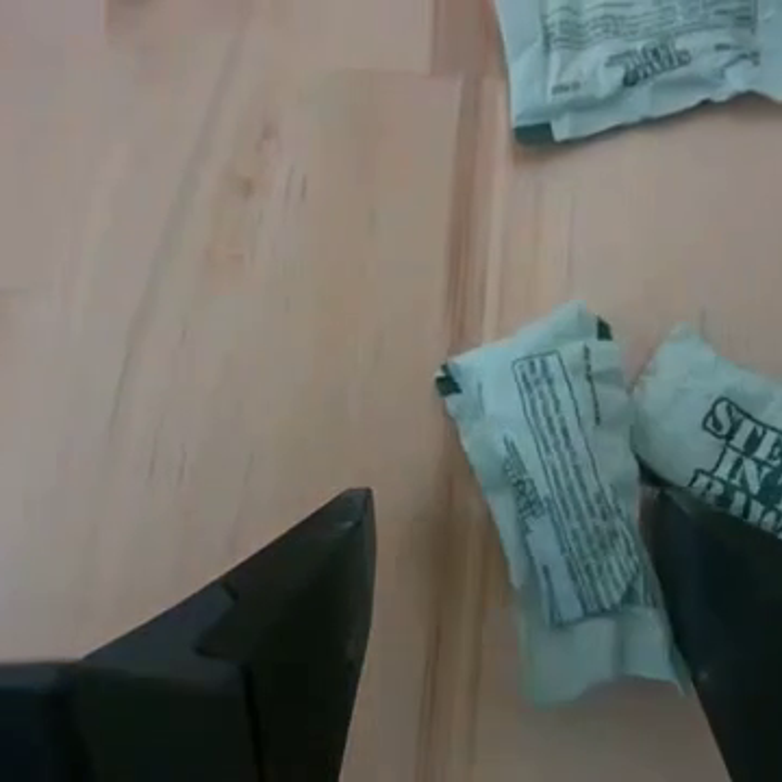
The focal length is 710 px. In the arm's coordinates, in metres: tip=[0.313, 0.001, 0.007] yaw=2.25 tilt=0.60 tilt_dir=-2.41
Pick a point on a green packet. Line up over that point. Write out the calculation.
Green packet: pixel (613, 61)
Going straight down, the gripper lands at: (518, 524)
Offset right in the picture ≈ 0.018 m
Offset up in the picture ≈ 0.080 m
Picture right, in the arm's axes = (cos(yaw), sin(yaw)) = (cos(2.25), sin(2.25)) = (-0.628, 0.778)
Picture up, in the arm's axes = (-sin(yaw), cos(yaw)) = (-0.778, -0.628)
Move = offset right * picture right + offset up * picture up = 0.018 * (-0.628, 0.778) + 0.080 * (-0.778, -0.628) = (-0.074, -0.036) m
New position = tip + move = (0.313, 0.001) + (-0.074, -0.036) = (0.239, -0.035) m
Distance to move = sqrt((-0.074)^2 + (-0.036)^2) = 0.082 m
Lined up before the move (within 0.02 m)? 0.082 >= 0.02, so no
